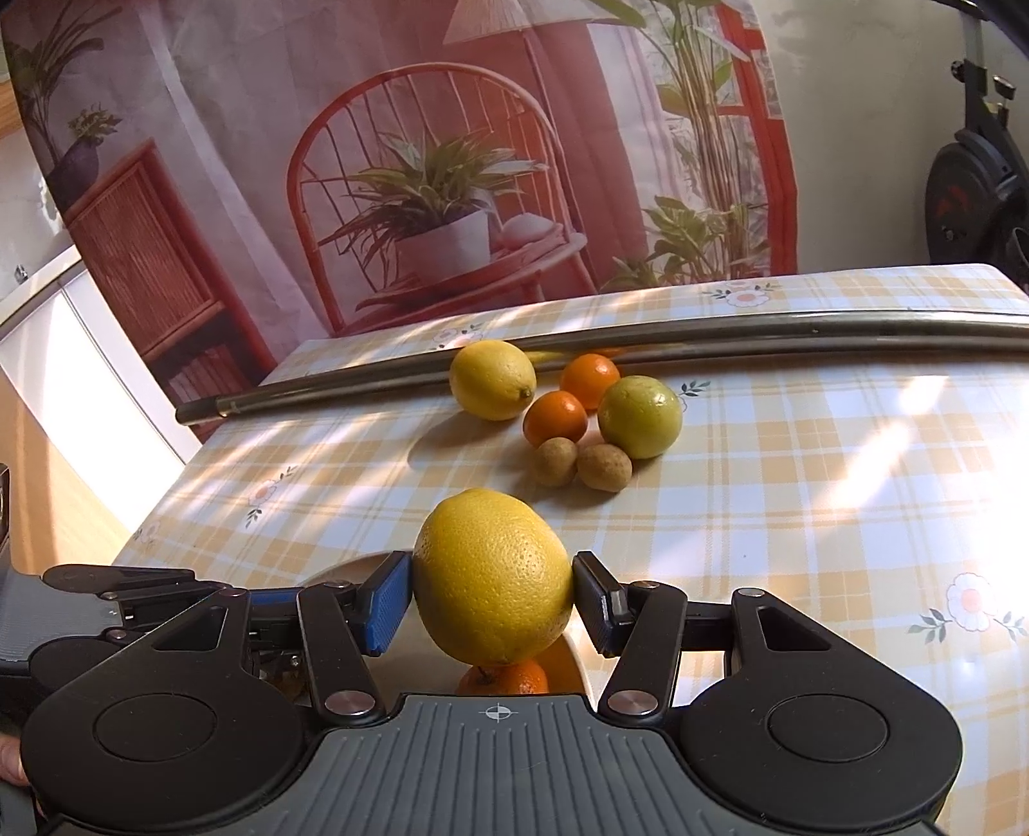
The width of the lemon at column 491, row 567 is 4 cm.
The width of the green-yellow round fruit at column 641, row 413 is 5 cm.
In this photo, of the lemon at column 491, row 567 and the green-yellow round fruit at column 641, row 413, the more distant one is the green-yellow round fruit.
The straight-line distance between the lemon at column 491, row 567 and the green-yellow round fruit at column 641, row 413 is 15 cm.
